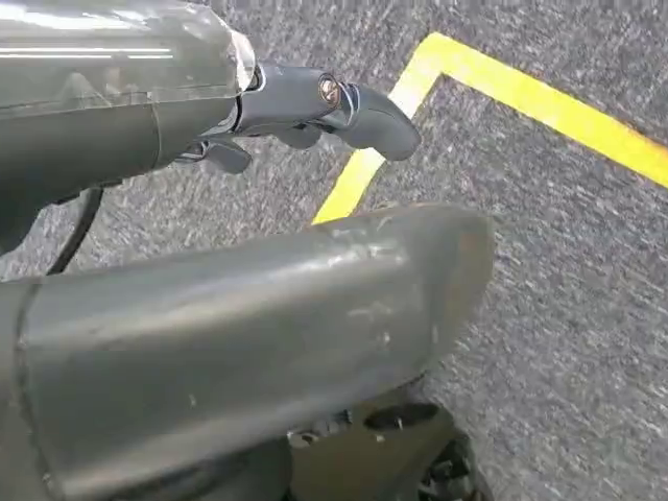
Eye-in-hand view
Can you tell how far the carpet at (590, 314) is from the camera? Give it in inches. The camera is 13.2 inches from the carpet at (590, 314).
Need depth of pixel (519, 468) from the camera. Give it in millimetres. About 353 millimetres.
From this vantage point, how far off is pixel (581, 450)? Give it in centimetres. I'd estimate 34.3 centimetres.
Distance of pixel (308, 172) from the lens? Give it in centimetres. 37.8 centimetres from the camera.
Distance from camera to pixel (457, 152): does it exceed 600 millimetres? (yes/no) no
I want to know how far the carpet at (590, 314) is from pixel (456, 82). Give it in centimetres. 19.9 centimetres or so.
